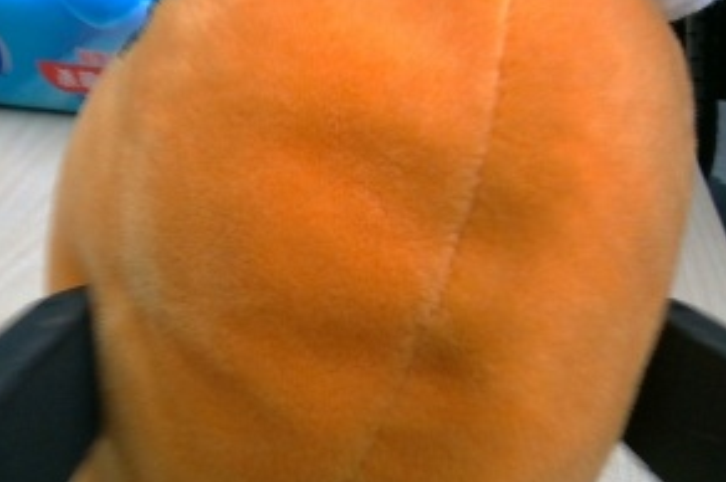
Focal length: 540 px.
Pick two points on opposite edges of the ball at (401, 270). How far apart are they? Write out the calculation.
Actual span ≈ 9.0 cm
Endpoints: (48, 270), (672, 270)
Span in pixels = 672 − 48 = 624 px
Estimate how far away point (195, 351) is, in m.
0.07
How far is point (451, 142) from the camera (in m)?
0.06
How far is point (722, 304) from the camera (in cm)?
18.9
